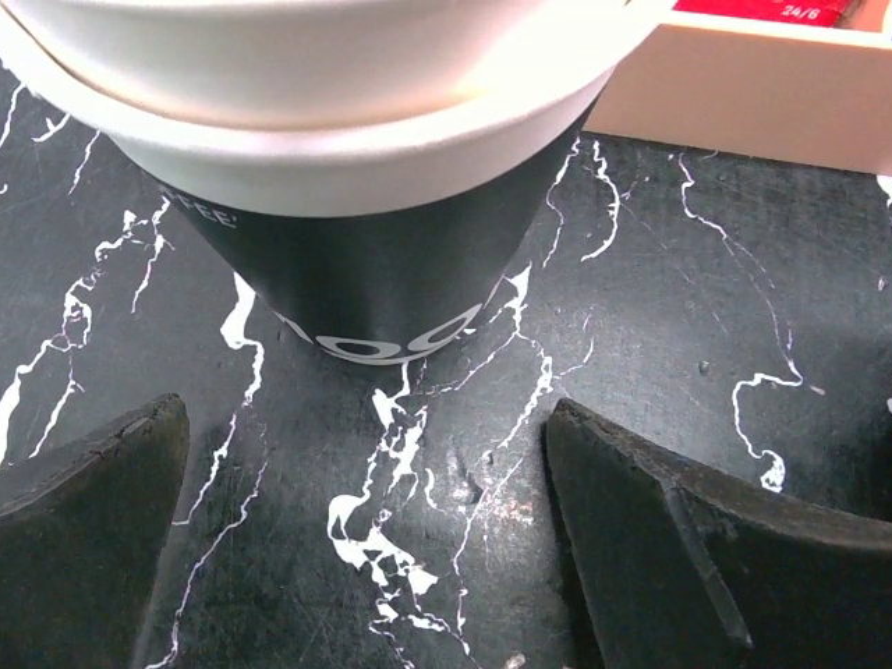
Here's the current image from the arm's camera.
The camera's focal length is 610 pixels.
**How big is the sideways gap from the hand to the white-lidded cup at [233, 63], and which way (cm)?**
1.0 cm to the left

